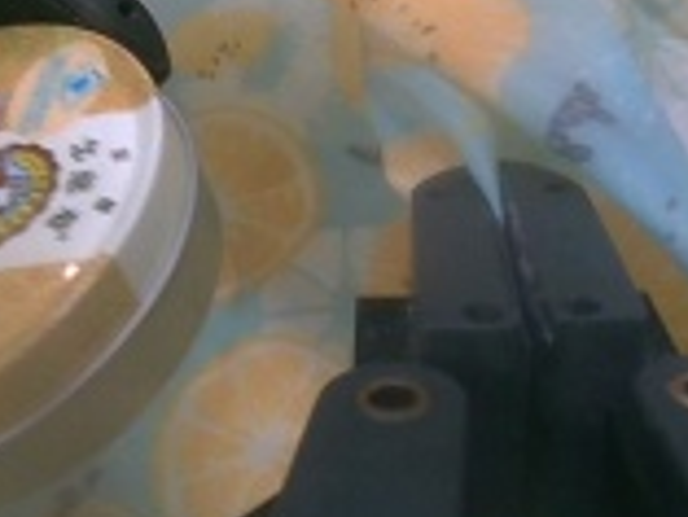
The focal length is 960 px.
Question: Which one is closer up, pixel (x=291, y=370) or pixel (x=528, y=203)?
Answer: Pixel (x=528, y=203)

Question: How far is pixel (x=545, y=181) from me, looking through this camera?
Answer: 9.9 centimeters

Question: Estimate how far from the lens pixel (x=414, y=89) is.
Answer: 10.9 centimeters

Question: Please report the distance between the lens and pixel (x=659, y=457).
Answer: 6.5 centimeters

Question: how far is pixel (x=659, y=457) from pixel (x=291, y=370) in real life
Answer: 13.8 centimeters

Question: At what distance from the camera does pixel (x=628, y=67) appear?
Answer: 10.8 centimeters

